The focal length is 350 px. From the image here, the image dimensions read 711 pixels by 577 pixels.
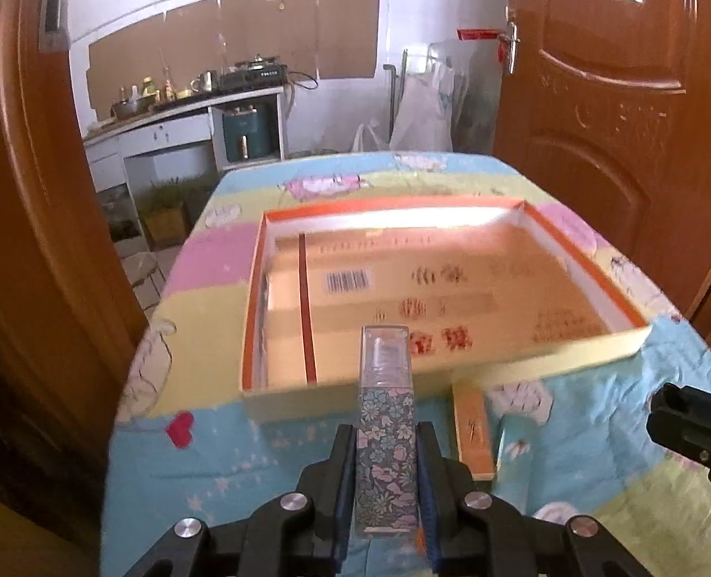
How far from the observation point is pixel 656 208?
1.582 feet

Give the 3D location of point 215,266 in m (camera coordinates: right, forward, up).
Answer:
(-0.140, 0.332, 0.026)

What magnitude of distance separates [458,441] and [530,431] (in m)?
0.047

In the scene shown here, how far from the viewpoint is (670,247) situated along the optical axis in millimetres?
460

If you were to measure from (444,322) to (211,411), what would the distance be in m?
0.174

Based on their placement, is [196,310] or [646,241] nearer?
[196,310]

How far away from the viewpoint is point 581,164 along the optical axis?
2.233 feet

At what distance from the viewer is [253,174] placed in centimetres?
57.9

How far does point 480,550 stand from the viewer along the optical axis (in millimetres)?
56

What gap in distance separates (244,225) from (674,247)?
724mm

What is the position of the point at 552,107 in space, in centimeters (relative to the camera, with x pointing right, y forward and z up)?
(49.7, 73.3, 50.6)

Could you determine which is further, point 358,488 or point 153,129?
point 153,129

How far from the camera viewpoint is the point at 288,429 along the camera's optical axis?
0.189 metres

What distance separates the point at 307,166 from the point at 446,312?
432 mm

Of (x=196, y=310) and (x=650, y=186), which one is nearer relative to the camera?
(x=196, y=310)

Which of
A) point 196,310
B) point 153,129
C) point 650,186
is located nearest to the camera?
point 196,310

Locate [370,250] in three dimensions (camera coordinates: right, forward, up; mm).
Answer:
(14, 334, 36)

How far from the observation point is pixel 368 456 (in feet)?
0.327

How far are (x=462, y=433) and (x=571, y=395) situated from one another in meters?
0.095

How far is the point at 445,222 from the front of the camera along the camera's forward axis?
0.382 m

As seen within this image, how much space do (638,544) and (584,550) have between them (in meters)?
0.152

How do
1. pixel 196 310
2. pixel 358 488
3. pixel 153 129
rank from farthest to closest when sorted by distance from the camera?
1. pixel 153 129
2. pixel 196 310
3. pixel 358 488

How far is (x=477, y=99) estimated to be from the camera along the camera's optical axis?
145.4cm
